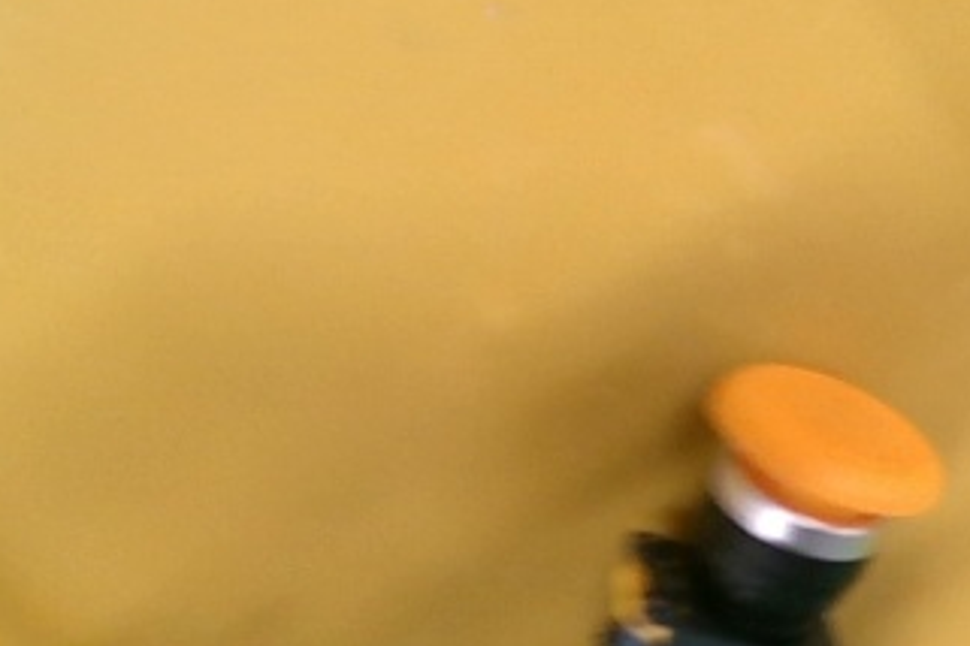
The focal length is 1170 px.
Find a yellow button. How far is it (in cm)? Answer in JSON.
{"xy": [805, 433], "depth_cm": 17.8}
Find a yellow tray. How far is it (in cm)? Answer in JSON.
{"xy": [451, 22], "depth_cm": 18.0}
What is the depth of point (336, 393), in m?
0.199
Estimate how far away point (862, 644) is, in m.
0.225
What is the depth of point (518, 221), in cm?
19.1
